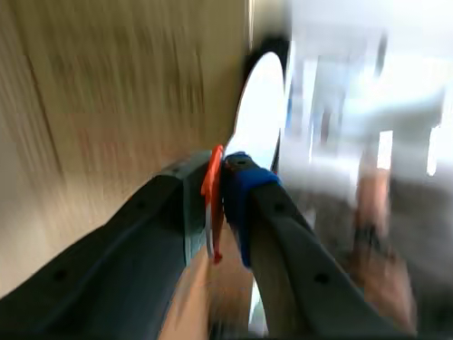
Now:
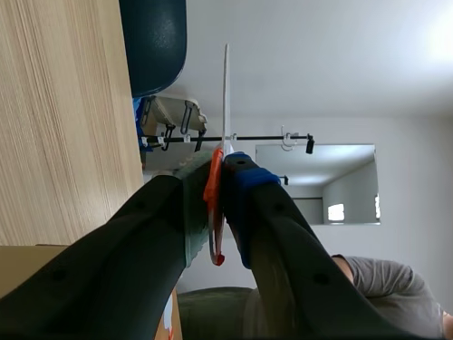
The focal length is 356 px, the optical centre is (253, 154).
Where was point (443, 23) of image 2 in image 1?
out of view
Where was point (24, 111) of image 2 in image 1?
out of view
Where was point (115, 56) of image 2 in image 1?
out of view
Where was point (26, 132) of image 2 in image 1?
out of view
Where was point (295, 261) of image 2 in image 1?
on the gripper
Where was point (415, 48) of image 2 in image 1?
out of view
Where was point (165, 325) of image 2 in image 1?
hidden
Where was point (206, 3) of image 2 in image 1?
out of view
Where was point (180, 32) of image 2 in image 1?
out of view
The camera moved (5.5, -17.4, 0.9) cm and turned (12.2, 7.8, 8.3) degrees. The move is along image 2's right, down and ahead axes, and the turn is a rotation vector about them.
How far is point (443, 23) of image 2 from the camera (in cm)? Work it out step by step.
In image 1: out of view, so can't triangulate
Estimated depth ≈ 148.0 cm
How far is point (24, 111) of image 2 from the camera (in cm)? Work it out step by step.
In image 1: out of view, so can't triangulate
Estimated depth ≈ 27.3 cm
